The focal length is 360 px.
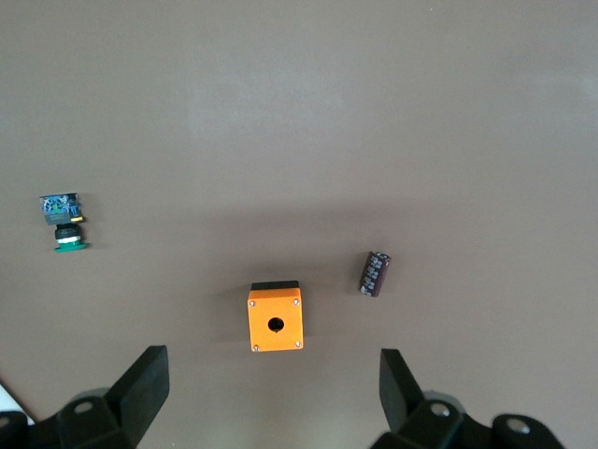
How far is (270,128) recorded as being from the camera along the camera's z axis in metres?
0.50

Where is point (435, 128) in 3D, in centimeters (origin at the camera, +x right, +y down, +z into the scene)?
(18.9, -13.7, 50.7)

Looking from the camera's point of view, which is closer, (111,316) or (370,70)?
(370,70)

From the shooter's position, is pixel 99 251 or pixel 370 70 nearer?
pixel 370 70

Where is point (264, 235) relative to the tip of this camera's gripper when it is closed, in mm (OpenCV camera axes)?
(-42, -46, 365)

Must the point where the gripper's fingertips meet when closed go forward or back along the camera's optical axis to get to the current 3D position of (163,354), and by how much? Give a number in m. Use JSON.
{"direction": "back", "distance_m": 0.019}

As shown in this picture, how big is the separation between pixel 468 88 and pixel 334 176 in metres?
0.22

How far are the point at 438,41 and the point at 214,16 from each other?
298 mm

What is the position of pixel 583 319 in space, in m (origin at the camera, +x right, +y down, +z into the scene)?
(0.461, 0.153, 0.586)

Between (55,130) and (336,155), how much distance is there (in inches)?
15.08

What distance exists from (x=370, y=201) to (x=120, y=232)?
1.193 ft

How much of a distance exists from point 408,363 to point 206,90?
51.6 centimetres

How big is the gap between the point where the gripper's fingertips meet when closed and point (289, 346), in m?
0.35

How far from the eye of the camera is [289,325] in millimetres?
494

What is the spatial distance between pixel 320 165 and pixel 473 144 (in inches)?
8.68

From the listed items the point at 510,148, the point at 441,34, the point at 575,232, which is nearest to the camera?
the point at 441,34

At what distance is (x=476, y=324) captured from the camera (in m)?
0.58

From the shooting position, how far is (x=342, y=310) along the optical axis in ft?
1.84

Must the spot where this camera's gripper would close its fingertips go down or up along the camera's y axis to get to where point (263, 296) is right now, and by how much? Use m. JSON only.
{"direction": "down", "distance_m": 0.036}

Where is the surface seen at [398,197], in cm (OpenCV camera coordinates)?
(14.1, -4.1, 52.6)

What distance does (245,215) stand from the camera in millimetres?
521

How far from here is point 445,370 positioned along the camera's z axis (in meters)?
0.59

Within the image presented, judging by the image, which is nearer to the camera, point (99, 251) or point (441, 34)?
point (441, 34)

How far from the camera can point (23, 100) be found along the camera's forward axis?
1.550ft

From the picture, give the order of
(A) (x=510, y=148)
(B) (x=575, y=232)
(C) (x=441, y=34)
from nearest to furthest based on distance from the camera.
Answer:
(C) (x=441, y=34), (A) (x=510, y=148), (B) (x=575, y=232)

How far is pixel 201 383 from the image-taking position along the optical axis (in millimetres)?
576

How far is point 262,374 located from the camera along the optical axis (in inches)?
22.77
